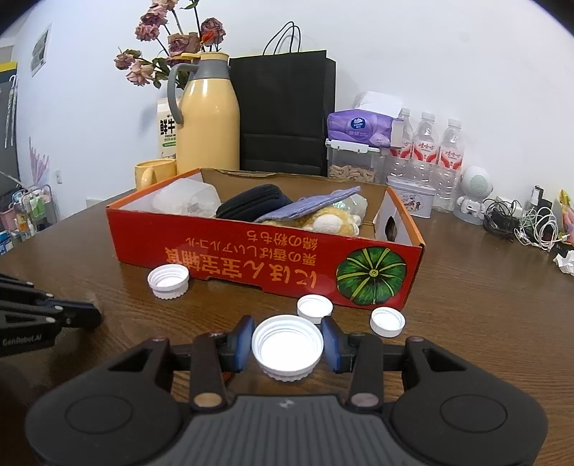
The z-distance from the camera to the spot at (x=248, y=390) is 6.2 inches.
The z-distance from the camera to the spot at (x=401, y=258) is 7.9 inches.
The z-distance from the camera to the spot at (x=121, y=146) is 33.8 inches.
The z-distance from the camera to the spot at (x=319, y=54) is 16.7 inches.
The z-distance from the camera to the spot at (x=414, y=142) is 20.1 inches.
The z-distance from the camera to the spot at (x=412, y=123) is 20.6 inches.
